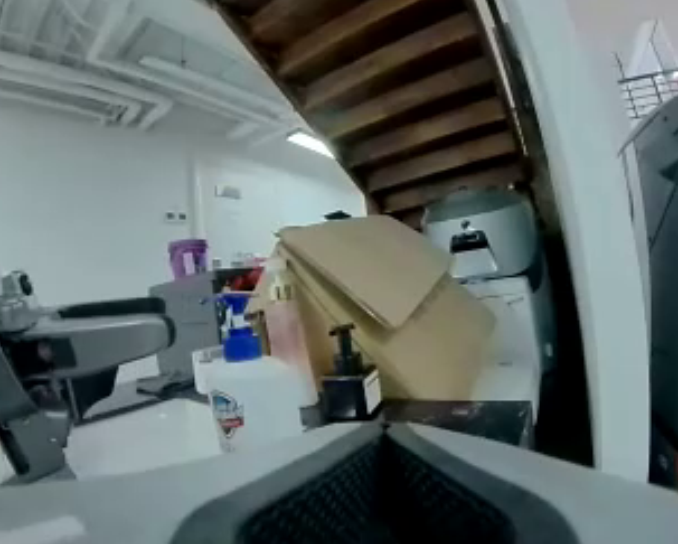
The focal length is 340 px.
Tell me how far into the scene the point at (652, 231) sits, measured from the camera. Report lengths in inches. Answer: Approximately 23.3 in.
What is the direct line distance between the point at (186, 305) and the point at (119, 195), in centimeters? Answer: Close to 187.1 cm.
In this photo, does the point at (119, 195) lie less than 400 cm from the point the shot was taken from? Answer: Yep
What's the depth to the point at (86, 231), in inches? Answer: Roughly 87.8 in.
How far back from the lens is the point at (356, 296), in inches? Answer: Its depth is about 20.5 in.
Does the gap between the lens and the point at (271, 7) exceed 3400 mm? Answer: Nope
